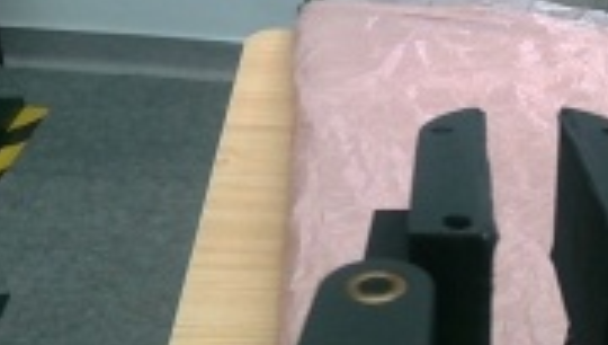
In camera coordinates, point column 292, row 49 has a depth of 21in.
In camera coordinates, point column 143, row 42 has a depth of 67in.
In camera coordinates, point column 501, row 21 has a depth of 23in.
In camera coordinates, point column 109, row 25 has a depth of 66in.
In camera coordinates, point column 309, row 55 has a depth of 20in.
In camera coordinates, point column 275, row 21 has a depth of 65in.
